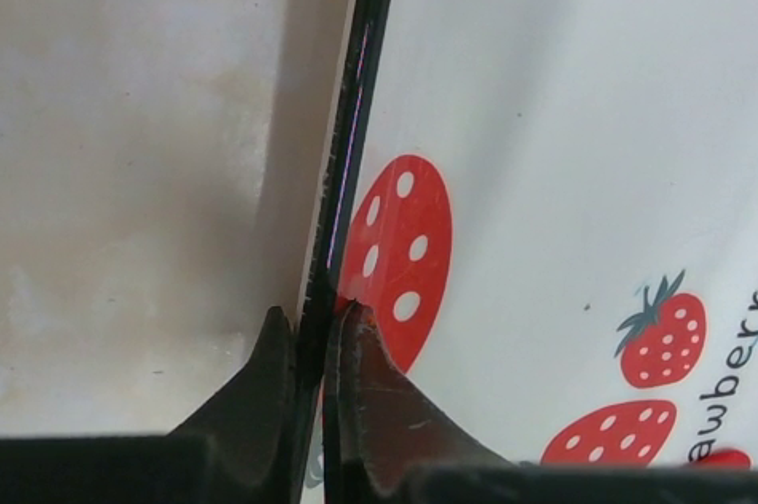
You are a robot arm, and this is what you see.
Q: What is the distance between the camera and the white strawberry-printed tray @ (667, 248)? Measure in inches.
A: ~7.4 inches
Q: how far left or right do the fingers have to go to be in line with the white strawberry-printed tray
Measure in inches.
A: 3.7 inches to the right
